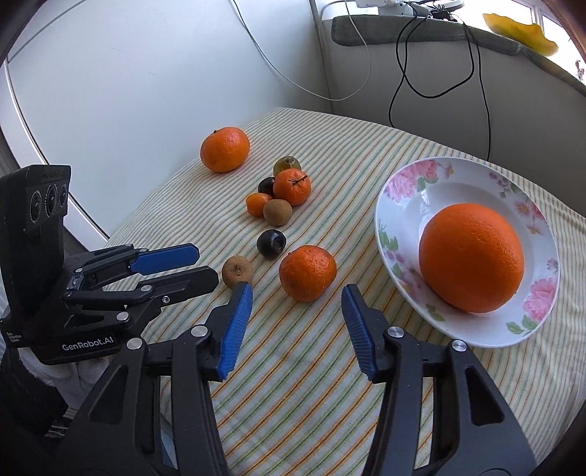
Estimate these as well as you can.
Would pulling the flowered white plate @ 407,198 to the left bring it closer to the centre of the photo?
A) yes
B) no
Answer: A)
Within the frame, could more equal-width items be lined up side by side to the right of the flowered white plate @ 407,198 than to its left?
A) no
B) yes
Answer: A)
